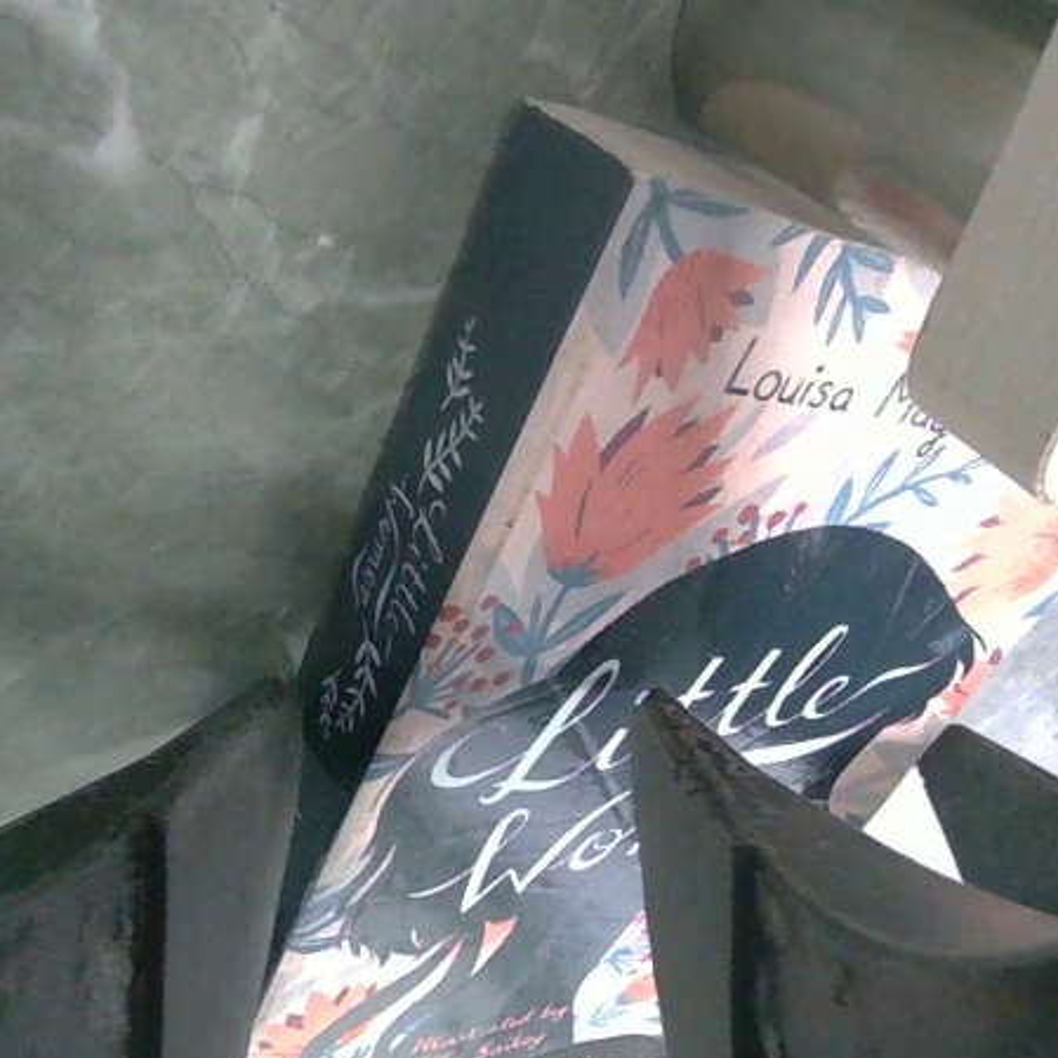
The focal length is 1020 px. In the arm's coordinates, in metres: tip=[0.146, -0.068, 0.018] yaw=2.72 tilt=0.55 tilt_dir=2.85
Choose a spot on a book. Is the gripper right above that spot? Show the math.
Book: at (679, 512)
Spot straight below the gripper: (464, 691)
Gap right in the image ≈ 0.027 m
Gap up in the image ≈ 0.030 m
Image right, in the arm's axes = (cos(yaw), sin(yaw)) = (cos(2.72), sin(2.72)) = (-0.912, 0.409)
Image up, in the arm's axes = (-sin(yaw), cos(yaw)) = (-0.409, -0.912)
Move = gap right * image right + gap up * image up = 0.027 * (-0.912, 0.409) + 0.030 * (-0.409, -0.912) = (-0.037, -0.016) m
New position = tip + move = (0.146, -0.068) + (-0.037, -0.016) = (0.109, -0.084) m
Distance to move = sqrt((-0.037)^2 + (-0.016)^2) = 0.040 m
Lined up (within 0.02 m)? 0.040 >= 0.02, so no
